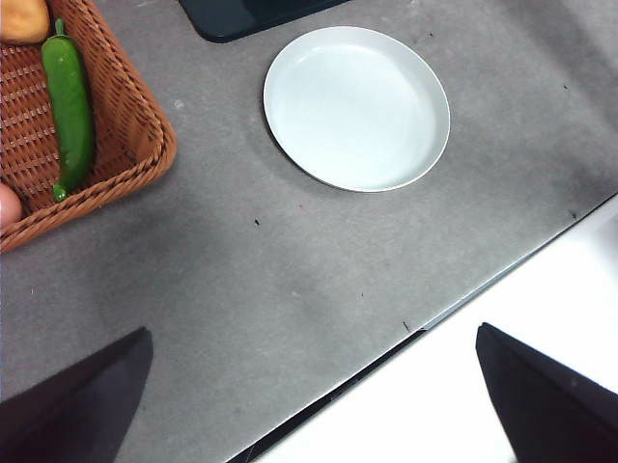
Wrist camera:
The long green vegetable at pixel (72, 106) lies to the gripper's left.
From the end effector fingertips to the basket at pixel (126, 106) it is 302 mm.
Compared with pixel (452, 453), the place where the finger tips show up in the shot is higher.
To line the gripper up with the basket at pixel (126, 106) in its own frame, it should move 152 mm left and 42 mm up.
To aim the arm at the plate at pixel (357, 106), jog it 41 mm right and 35 mm up.
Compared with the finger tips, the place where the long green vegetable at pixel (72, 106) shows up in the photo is higher.
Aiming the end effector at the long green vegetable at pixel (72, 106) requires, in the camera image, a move up.
